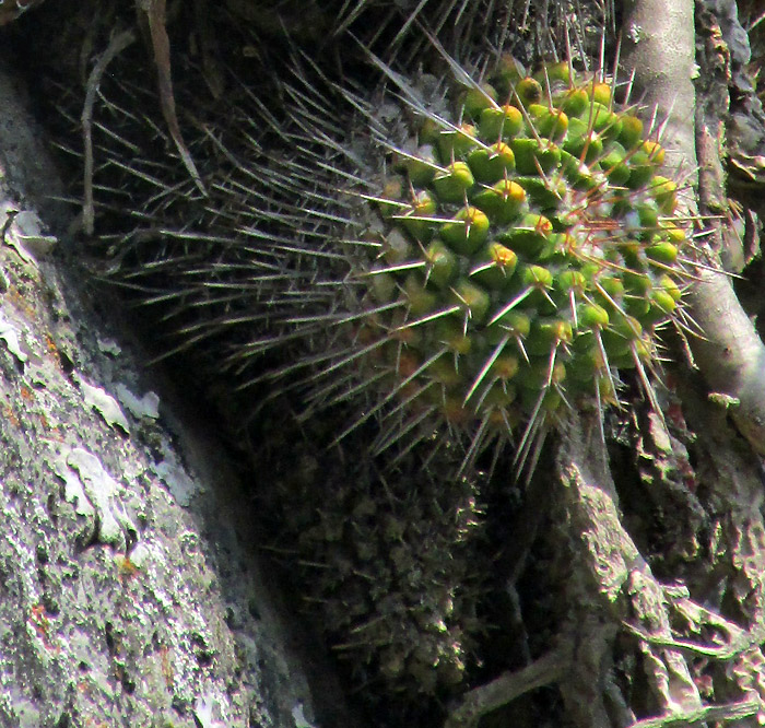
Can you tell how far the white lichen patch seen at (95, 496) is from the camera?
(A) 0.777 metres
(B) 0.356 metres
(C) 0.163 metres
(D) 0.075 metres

(B) 0.356 metres

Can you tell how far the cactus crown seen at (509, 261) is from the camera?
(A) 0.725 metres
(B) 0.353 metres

(B) 0.353 metres

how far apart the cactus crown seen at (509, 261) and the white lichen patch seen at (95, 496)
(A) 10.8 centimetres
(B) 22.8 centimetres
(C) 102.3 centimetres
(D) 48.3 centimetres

(A) 10.8 centimetres

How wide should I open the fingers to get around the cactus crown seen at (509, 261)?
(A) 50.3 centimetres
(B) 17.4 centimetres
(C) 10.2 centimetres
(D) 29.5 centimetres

(C) 10.2 centimetres

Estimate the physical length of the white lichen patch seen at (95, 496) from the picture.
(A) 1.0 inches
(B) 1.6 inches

(A) 1.0 inches

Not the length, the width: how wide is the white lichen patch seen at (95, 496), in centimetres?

1.1 centimetres

